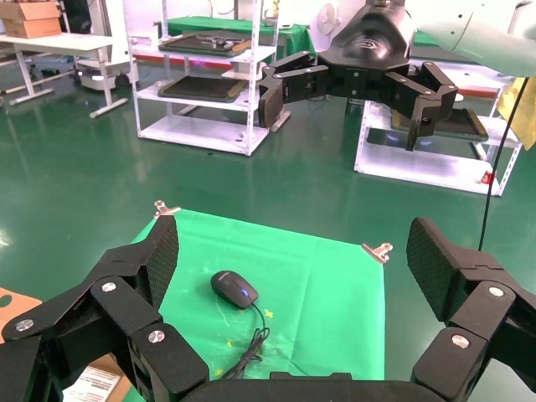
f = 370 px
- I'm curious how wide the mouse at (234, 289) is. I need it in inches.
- 2.1 in
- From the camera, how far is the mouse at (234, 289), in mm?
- 718 mm
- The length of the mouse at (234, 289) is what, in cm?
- 9.6 cm
